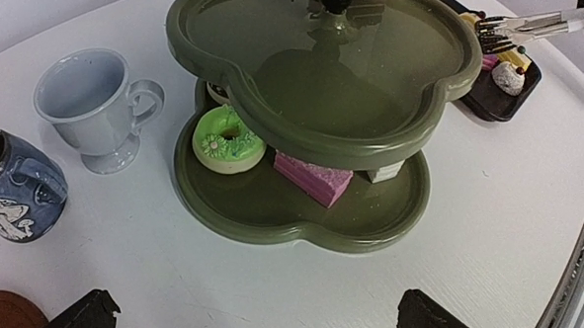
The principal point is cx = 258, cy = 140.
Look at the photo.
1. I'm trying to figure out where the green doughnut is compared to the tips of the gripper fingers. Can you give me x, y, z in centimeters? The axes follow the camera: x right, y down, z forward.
(-2.7, -5.5, 22.4)
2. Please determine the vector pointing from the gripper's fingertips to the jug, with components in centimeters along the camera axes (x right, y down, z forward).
(-19.8, -2.1, 12.2)
